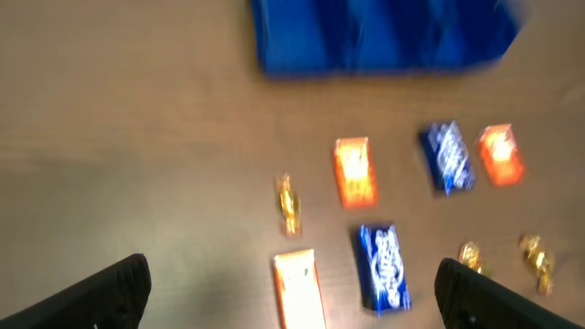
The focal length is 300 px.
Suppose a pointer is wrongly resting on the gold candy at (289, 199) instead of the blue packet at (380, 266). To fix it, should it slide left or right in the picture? right
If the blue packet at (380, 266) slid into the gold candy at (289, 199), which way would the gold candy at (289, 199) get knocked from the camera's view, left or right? left
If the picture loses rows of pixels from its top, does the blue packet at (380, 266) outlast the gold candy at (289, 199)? yes
